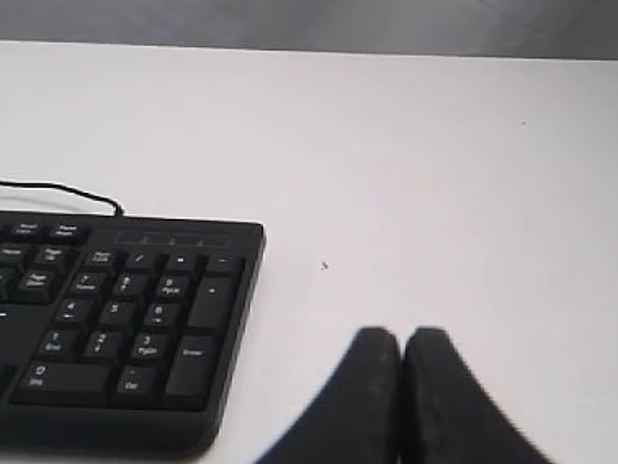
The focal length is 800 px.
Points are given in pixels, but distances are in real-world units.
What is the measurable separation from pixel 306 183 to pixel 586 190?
17.3cm

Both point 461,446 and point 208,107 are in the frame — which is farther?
point 208,107

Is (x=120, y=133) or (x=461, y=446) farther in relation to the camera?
(x=120, y=133)

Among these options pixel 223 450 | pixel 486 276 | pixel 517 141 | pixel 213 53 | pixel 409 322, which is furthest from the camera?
pixel 213 53

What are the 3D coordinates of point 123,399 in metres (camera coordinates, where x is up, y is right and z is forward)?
(-0.067, -0.073, 0.336)

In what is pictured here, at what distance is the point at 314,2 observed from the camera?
0.832 metres

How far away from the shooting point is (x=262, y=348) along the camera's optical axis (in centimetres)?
38.2

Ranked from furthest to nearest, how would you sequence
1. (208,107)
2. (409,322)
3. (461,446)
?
(208,107) > (409,322) > (461,446)

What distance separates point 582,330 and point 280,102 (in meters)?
0.296

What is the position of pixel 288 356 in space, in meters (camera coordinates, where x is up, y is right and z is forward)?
(-0.058, -0.009, 0.377)

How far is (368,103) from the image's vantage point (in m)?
0.584

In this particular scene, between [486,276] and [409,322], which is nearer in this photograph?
[409,322]

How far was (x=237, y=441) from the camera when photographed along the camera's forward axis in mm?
339

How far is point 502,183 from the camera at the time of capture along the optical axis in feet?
1.608

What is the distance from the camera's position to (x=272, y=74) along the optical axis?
630 millimetres

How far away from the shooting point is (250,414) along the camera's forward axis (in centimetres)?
35.0

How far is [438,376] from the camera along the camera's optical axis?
9.8cm

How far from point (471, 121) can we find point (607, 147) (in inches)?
3.74

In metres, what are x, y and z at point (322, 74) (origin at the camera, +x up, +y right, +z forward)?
(0.124, 0.011, 0.628)

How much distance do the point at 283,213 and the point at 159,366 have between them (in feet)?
0.486

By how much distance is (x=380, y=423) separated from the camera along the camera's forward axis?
8.7 centimetres

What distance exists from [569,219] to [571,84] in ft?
0.633

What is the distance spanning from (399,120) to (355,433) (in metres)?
0.494
